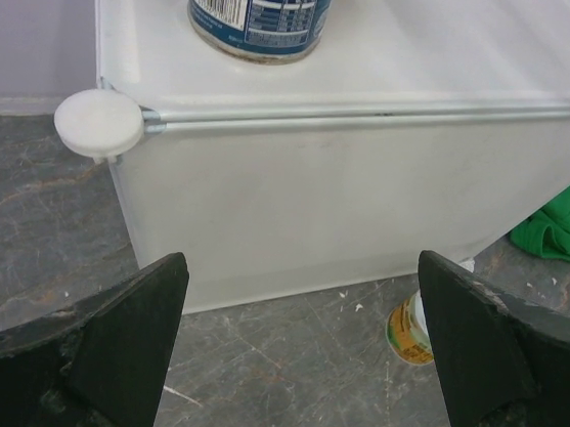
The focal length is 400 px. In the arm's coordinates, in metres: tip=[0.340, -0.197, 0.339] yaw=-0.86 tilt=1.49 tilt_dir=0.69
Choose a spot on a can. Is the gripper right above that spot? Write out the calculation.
Can: pixel (258, 11)
Spot straight below the gripper: (235, 402)
Offset right in the picture ≈ -0.026 m (measured in the arm's xy plane; from this camera angle, the point appears right of the landing spot)
Offset up in the picture ≈ 0.133 m
Picture right, in the arm's axes = (cos(yaw), sin(yaw)) = (cos(-0.86), sin(-0.86)) = (0.652, -0.758)
Picture up, in the arm's axes = (-sin(yaw), cos(yaw)) = (0.758, 0.652)
Move = offset right × picture right + offset up × picture up = -0.026 × (0.652, -0.758) + 0.133 × (0.758, 0.652) = (0.084, 0.106) m
Target = tip + move = (0.340, -0.197) + (0.084, 0.106) = (0.424, -0.091) m
Length of the move = √(0.084² + 0.106²) = 0.135 m
Lined up (within 0.02 m)? 0.135 ≥ 0.02, so no
